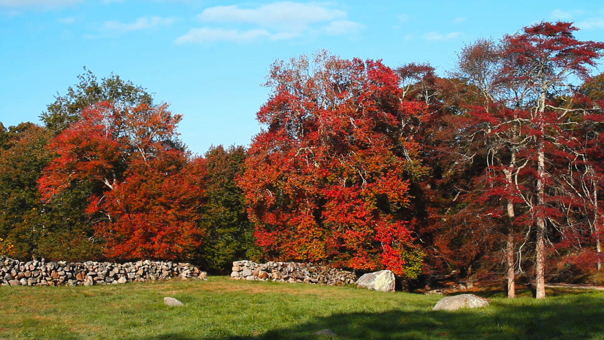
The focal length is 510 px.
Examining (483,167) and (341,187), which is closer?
(341,187)

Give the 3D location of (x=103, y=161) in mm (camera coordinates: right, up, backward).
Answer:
(-10533, 460, -26875)

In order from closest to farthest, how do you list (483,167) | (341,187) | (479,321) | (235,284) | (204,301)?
(479,321), (204,301), (235,284), (341,187), (483,167)

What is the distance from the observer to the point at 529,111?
961 inches

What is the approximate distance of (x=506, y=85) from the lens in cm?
2556

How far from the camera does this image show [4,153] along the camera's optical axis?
30.6 m

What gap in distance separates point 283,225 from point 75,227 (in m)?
11.4

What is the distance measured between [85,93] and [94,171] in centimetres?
2146

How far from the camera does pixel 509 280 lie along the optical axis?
24531 millimetres

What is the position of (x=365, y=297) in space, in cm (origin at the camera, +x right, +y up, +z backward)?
(237, -476, -1886)

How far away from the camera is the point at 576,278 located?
27.9m

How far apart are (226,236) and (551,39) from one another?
787 inches

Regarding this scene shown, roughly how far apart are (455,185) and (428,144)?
325cm

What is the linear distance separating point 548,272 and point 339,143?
12.6 m

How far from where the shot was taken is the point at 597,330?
9.95 metres

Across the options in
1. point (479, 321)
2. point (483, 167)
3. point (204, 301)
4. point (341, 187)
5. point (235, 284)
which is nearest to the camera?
point (479, 321)

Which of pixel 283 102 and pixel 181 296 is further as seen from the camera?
pixel 283 102

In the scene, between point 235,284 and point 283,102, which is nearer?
point 235,284

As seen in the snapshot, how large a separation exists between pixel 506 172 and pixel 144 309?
17835 millimetres

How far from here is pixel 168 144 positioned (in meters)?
32.5

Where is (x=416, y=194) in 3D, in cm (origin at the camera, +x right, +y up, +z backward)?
(698, -151, -3092)

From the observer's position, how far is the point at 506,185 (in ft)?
76.9

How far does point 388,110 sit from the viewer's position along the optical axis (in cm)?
3023
